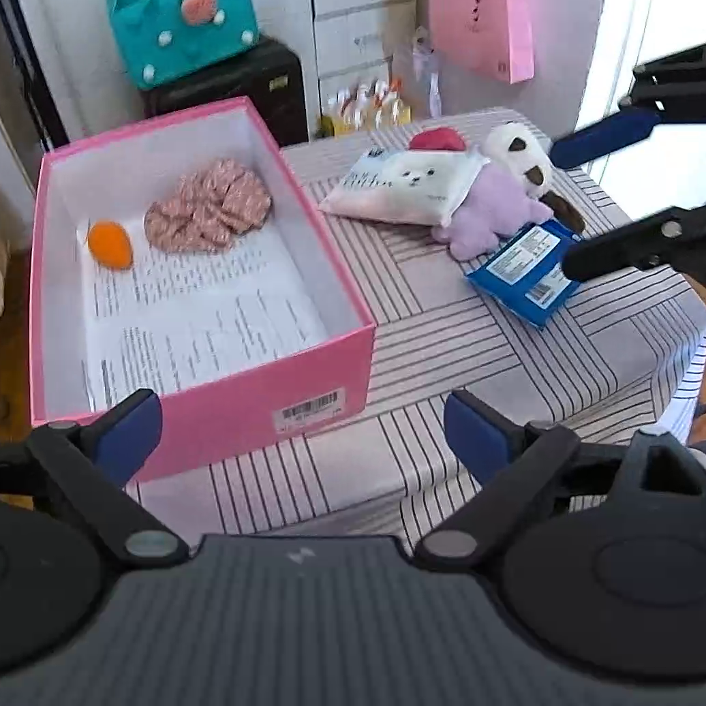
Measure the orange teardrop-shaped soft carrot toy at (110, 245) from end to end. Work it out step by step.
Real size ≈ 4.4 cm
Edges: (110, 221), (110, 268)
Size in the image = 268 − 221 = 47 px
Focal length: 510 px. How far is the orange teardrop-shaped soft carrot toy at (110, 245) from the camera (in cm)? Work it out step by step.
Depth = focal length × real size / size in the image = 510 × 4.4 / 47 = 47.7 cm
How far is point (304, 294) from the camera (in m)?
0.429
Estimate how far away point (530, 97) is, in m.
1.048
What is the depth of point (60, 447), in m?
0.085
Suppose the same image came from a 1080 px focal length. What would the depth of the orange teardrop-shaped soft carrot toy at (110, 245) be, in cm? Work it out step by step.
Depth = focal length × real size / size in the image = 1080 × 4.4 / 47 = 101.1 cm
